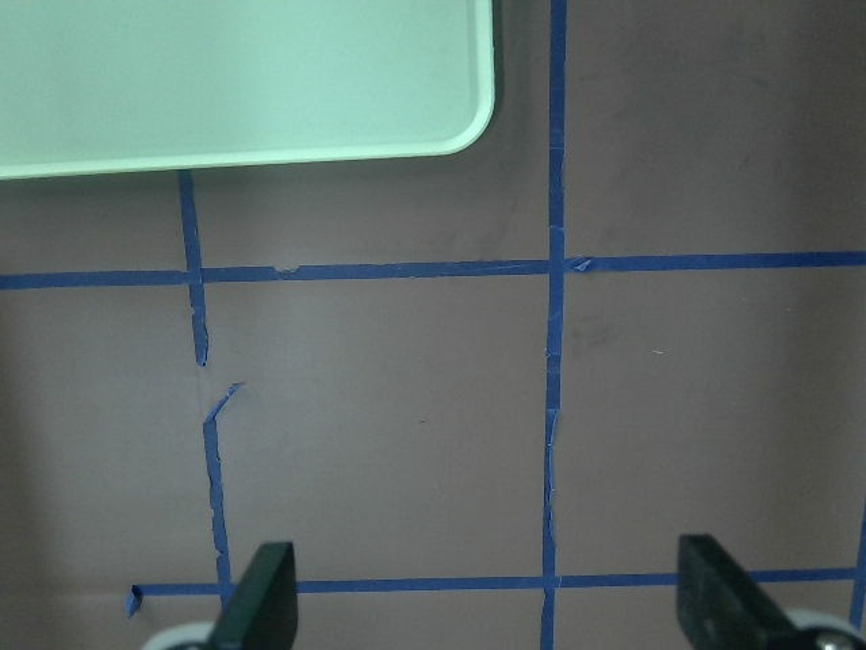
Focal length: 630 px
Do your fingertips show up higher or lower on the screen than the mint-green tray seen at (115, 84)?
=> In the shot, the fingertips appear lower than the mint-green tray seen at (115, 84).
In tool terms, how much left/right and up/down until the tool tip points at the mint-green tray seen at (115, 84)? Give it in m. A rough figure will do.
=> The horizontal and vertical correction to target the mint-green tray seen at (115, 84) is 0.22 meters to the left and 0.19 meters up.
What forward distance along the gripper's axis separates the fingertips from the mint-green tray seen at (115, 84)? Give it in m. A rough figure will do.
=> In the pointing direction, the distance still to close between the jaws and the mint-green tray seen at (115, 84) is 0.25 meters.
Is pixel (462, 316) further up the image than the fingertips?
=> Yes.
